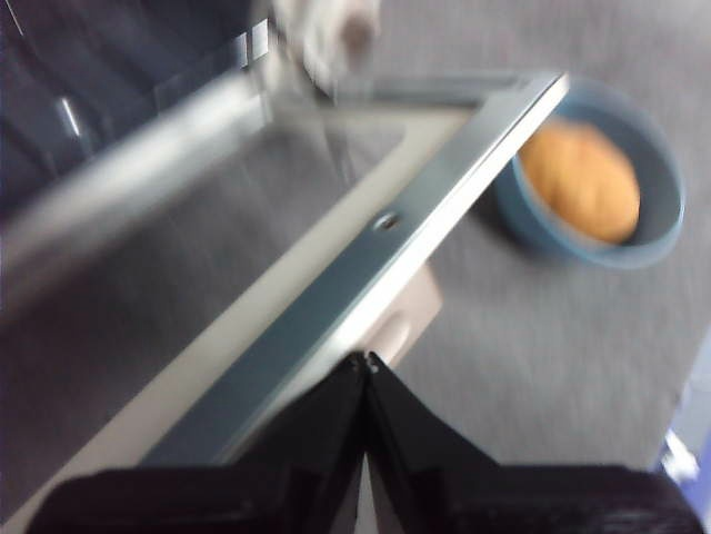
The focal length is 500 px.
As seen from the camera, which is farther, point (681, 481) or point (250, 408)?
point (681, 481)

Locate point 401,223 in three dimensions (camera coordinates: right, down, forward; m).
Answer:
(0.010, -0.012, 0.137)

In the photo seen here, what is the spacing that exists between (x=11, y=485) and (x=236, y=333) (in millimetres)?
168

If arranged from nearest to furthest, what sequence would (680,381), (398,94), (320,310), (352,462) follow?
(352,462)
(320,310)
(398,94)
(680,381)

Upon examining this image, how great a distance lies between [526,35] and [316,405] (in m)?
0.41

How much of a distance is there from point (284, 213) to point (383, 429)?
0.735ft

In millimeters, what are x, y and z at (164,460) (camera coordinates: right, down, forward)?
(-41, 40, 105)

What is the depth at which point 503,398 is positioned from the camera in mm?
303

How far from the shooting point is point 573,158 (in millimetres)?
318

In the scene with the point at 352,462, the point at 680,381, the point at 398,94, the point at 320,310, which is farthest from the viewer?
the point at 680,381

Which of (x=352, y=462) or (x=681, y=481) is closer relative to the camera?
(x=352, y=462)

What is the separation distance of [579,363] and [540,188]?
0.376ft

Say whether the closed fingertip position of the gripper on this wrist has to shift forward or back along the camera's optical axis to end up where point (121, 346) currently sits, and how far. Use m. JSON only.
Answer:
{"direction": "forward", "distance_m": 0.129}

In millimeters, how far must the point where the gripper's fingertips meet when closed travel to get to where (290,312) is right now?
27

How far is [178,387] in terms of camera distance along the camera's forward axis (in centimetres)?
12.5

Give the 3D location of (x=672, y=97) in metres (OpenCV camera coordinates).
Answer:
(0.268, -0.148, 0.439)

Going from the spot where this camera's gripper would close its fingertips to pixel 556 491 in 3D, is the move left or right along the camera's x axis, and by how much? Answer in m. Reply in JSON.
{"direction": "right", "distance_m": 0.019}

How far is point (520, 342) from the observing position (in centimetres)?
31.8

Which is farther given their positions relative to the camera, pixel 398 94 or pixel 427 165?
pixel 398 94

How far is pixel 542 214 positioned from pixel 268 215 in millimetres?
165

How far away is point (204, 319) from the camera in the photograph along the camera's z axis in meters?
0.27

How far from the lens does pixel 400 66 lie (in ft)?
1.21

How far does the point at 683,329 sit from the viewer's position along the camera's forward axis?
36.0 cm

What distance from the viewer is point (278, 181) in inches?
12.08

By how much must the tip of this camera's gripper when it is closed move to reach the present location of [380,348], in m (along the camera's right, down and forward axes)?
(0.004, -0.005, 0.029)

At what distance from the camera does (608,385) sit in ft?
1.07
